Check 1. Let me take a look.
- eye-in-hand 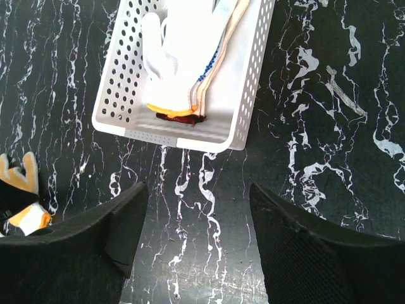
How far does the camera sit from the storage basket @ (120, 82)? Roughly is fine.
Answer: 37 cm.
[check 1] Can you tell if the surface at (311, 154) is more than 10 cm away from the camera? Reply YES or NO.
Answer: YES.
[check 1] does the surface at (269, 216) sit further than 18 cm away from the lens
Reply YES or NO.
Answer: NO.
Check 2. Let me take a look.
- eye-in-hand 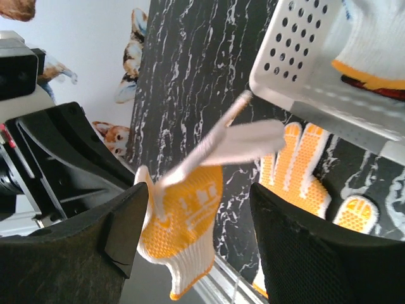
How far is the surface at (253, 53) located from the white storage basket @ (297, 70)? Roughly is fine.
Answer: 11 cm.
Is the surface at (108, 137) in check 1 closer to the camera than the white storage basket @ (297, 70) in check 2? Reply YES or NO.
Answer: NO.
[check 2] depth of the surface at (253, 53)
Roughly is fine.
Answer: 37 cm.
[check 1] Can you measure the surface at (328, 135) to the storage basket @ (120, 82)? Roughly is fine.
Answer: 30 cm.
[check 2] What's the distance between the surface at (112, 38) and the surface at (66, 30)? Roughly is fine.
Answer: 12 cm.
